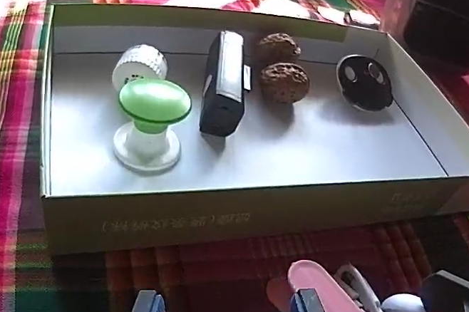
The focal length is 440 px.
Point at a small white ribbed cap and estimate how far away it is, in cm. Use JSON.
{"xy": [138, 64], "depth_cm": 21.4}
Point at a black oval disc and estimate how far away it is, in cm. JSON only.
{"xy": [364, 82], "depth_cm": 27.9}
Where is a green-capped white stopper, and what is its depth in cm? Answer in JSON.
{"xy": [151, 123], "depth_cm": 18.4}
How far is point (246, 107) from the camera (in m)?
0.25
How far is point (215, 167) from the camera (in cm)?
21.6
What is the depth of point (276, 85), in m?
0.25
